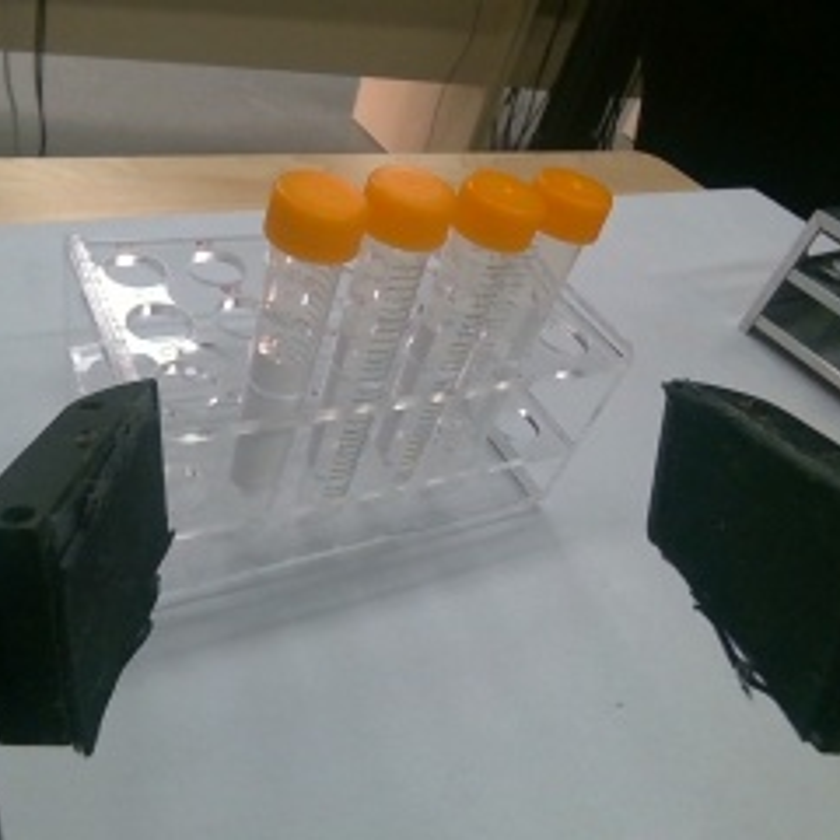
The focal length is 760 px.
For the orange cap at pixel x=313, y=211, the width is 1.9 centimeters.
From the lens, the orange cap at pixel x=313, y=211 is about 15.3 centimeters away.
